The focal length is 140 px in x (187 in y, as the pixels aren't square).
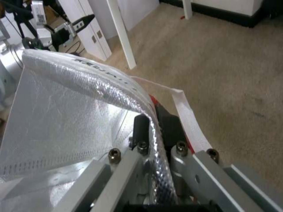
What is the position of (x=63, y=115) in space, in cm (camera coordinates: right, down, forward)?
(-9.8, 0.7, 17.9)

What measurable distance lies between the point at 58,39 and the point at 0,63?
0.14 metres

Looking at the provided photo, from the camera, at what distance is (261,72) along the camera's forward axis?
62.8 cm

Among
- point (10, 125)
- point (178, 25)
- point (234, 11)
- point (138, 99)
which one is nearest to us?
point (138, 99)

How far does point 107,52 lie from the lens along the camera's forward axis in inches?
49.09

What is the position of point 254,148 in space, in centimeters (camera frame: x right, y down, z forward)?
(39.5, 10.6, 49.3)

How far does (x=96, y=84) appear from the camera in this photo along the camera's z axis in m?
0.13

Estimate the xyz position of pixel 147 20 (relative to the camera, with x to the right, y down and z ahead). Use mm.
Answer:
(50, -615, 1329)

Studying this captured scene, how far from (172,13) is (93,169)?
1324 mm

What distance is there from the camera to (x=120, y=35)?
90.1 centimetres

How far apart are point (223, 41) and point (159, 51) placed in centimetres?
39.8

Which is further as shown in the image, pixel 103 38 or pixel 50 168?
pixel 103 38

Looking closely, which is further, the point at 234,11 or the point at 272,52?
the point at 234,11

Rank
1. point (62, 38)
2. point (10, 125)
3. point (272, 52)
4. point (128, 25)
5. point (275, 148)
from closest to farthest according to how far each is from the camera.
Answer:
point (10, 125), point (62, 38), point (275, 148), point (272, 52), point (128, 25)

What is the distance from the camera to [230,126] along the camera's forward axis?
1.849ft

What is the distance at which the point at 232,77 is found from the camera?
0.67m

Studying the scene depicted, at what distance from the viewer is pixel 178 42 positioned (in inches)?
38.27

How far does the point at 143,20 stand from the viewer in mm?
1359

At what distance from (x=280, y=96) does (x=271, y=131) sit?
0.13m

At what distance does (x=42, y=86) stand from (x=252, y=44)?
910mm

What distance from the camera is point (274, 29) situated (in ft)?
2.36

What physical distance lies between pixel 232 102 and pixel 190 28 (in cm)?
56.7

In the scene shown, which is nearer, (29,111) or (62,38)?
(29,111)
